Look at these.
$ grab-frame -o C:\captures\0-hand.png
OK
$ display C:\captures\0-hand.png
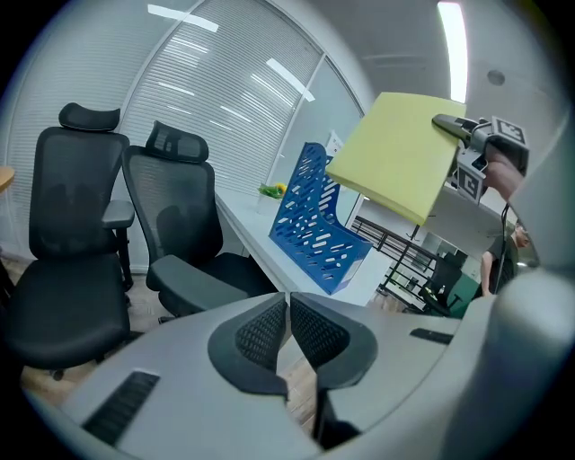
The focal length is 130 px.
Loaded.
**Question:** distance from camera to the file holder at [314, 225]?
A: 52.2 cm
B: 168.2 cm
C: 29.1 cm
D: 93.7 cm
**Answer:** C

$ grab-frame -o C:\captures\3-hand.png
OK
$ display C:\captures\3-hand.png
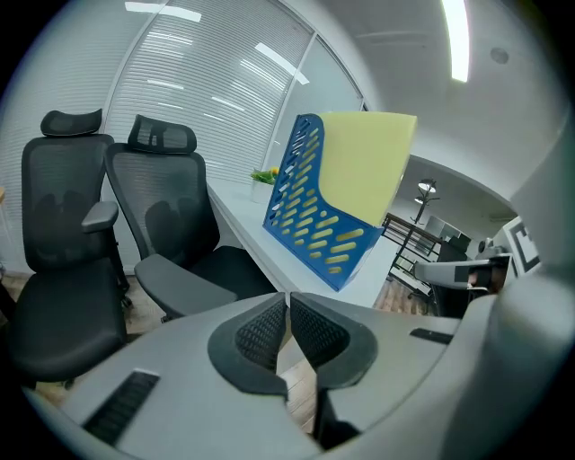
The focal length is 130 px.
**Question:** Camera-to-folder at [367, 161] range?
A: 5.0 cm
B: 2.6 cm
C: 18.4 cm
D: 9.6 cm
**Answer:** C

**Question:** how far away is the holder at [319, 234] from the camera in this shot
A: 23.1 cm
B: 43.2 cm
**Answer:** A

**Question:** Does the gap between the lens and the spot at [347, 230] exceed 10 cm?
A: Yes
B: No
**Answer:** A

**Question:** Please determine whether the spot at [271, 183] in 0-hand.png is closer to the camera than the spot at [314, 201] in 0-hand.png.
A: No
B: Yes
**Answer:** A

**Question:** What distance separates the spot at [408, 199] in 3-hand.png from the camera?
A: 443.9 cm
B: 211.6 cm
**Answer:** B

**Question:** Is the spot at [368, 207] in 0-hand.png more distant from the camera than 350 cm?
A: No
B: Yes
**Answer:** A

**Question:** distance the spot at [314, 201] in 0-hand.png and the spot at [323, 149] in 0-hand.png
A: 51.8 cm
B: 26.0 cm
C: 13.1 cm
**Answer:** C

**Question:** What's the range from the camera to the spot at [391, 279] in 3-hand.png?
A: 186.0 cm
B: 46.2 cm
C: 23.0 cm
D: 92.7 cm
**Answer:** A

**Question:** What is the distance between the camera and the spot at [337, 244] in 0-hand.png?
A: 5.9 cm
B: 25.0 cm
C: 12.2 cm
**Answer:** B

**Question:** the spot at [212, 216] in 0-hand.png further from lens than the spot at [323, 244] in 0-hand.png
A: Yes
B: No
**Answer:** A

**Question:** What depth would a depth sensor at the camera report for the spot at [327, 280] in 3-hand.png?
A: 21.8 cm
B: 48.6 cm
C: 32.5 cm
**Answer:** A

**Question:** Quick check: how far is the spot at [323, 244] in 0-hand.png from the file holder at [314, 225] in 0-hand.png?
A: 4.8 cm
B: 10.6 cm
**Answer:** A

